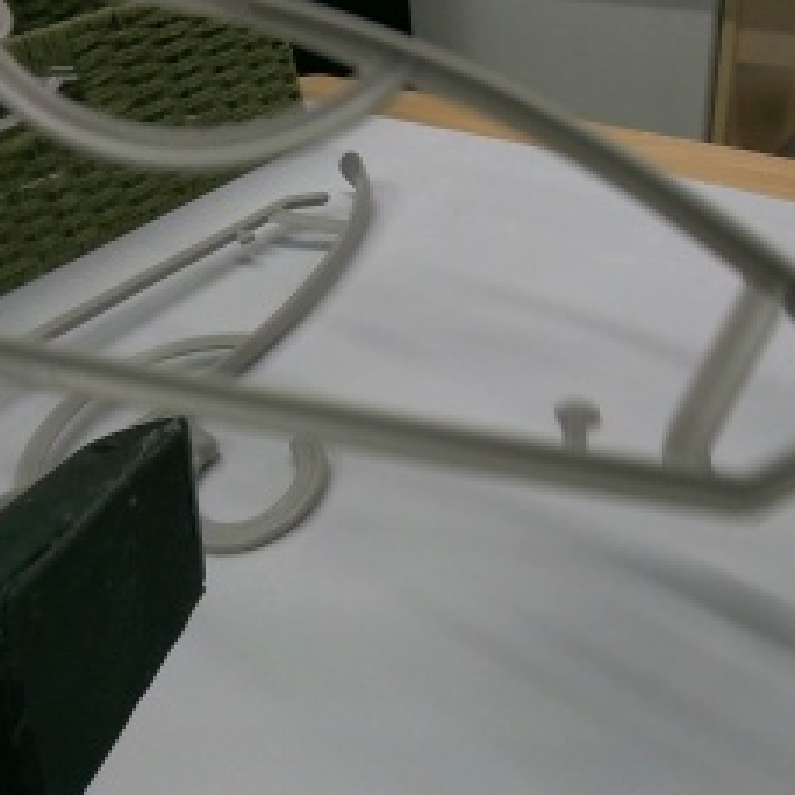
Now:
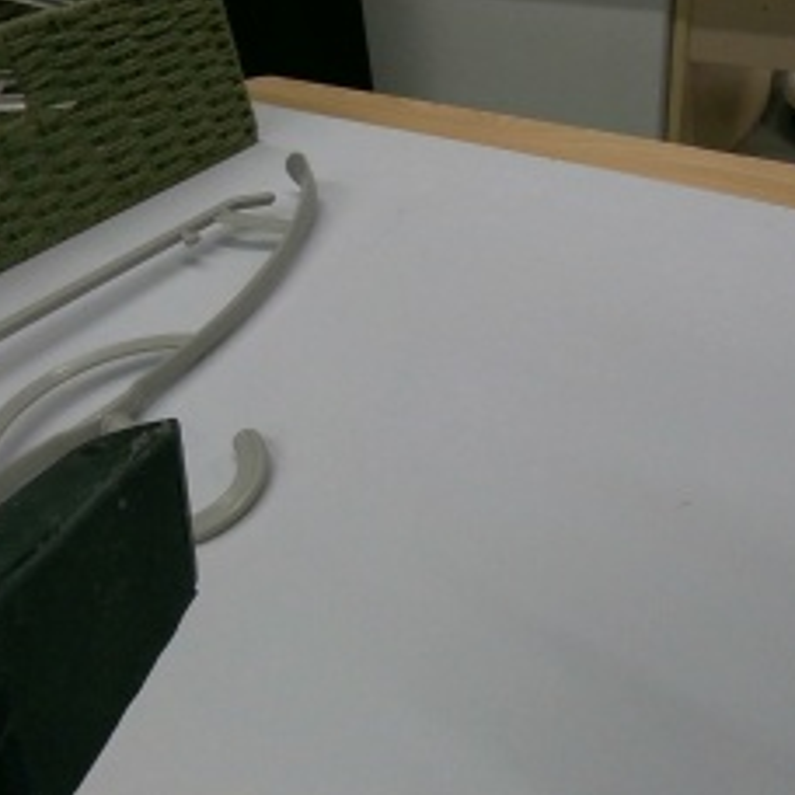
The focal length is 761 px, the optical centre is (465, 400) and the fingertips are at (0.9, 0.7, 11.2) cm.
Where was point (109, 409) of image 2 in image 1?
[167, 408]
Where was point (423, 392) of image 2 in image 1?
[481, 398]
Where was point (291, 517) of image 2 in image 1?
[349, 524]
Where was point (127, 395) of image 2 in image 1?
[184, 394]
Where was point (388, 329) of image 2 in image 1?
[445, 333]
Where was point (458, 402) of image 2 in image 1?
[516, 409]
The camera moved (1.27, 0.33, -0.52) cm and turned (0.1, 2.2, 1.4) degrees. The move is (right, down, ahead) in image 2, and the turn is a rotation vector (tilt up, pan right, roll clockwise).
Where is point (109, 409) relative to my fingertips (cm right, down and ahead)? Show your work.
Same point in image 1: (167, 408)
Lens distortion: small
With the camera's turn undone = (167, 408) rotated by (-0.1, -2.2, -1.4) degrees = (133, 417)
Parallax in x = 133 - 109 = 24 px
Pixels from centre = 133 - 465 = -332 px
Depth = (focal length · move right - pixels from centre · move ahead) / parallax = (761 · 1.27 - (-332) · (-0.52)) / 24 = (966.47 - 172.64) / 24 = 793.83 / 24 = 33.1 cm
Right of the camera = (x - centre x) · depth / focal length = (109 - 465) · 33.1 / 761 = -15.5 cm
Down from the camera = (y - centre y) · depth / focal length = (409 - 400) · 33.1 / 761 = 0.4 cm
Offset = (right, down, depth) - fingertips = (-15.5, 0.4, 33.1) - (0.9, 0.7, 11.2) = (-16.4, -0.3, 21.9) cm
Would the fingertips close on that exact spot? no
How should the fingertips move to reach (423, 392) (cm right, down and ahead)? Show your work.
Same point in image 1: (481, 398)
Lens distortion: small
With the camera's turn undone = (481, 398) rotated by (-0.1, -2.2, -1.4) degrees = (452, 399)
Parallax in x = 452 - 423 = 29 px
Pixels from centre = 452 - 465 = -13 px
Depth = (focal length · move right - pixels from centre · move ahead) / parallax = (761 · 1.27 - (-13) · (-0.52)) / 29 = (966.47 - 6.76) / 29 = 959.71 / 29 = 33.1 cm
Right of the camera = (x - centre x) · depth / focal length = (423 - 465) · 33.1 / 761 = -1.8 cm
Down from the camera = (y - centre y) · depth / focal length = (392 - 400) · 33.1 / 761 = -0.3 cm
Offset = (right, down, depth) - fingertips = (-1.8, -0.3, 33.1) - (0.9, 0.7, 11.2) = (-2.7, -1.0, 21.9) cm
Would the fingertips close on that exact spot? no
